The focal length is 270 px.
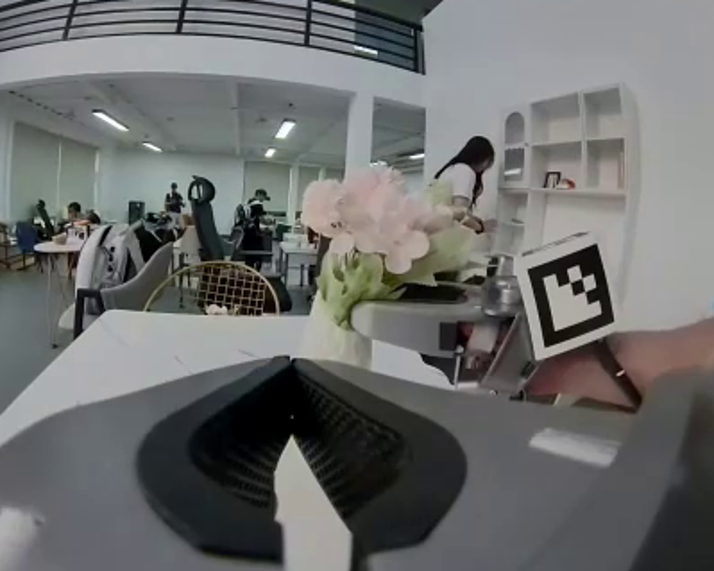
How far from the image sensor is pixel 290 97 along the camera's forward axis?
324.5 centimetres

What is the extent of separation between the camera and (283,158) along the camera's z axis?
536.0cm

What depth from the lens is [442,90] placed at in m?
2.83

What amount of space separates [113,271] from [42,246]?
101.1 centimetres

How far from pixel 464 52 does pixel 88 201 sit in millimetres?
7943

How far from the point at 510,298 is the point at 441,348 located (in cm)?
5.9

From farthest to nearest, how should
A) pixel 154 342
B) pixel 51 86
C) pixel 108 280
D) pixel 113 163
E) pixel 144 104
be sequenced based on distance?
pixel 113 163, pixel 144 104, pixel 51 86, pixel 108 280, pixel 154 342

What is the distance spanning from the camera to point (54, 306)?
166.7cm

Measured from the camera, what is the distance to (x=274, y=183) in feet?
18.22

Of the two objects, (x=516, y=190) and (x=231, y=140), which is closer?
(x=516, y=190)

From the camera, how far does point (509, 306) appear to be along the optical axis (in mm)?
184

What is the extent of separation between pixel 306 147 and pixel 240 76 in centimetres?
313.7

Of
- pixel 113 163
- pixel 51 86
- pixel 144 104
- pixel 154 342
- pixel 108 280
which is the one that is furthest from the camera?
pixel 113 163

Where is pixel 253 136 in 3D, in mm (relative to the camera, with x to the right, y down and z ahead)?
(-1988, -2957, 4562)

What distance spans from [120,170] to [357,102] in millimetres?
5486

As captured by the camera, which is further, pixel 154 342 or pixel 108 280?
pixel 108 280

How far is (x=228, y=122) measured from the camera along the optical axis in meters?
3.94

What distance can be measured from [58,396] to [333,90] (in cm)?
343.5

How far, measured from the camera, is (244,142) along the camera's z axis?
4700 millimetres

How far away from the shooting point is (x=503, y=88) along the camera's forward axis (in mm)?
2155

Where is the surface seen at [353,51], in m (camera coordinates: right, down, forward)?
(0.122, -2.973, 2.724)

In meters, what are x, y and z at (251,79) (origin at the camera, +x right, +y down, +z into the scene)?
(-1.066, -2.251, 2.254)

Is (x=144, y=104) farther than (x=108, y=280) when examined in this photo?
Yes
